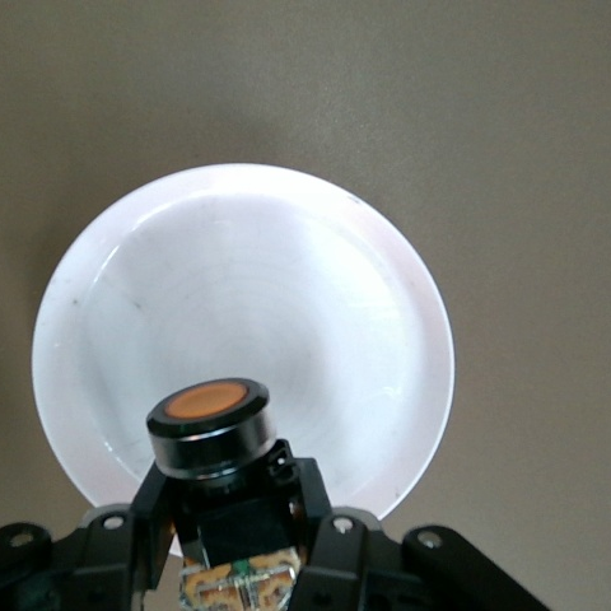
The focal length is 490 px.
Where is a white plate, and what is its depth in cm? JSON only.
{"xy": [257, 273], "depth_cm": 22.2}
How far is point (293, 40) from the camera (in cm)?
20.6
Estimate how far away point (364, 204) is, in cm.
19.9
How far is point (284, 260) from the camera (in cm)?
22.0
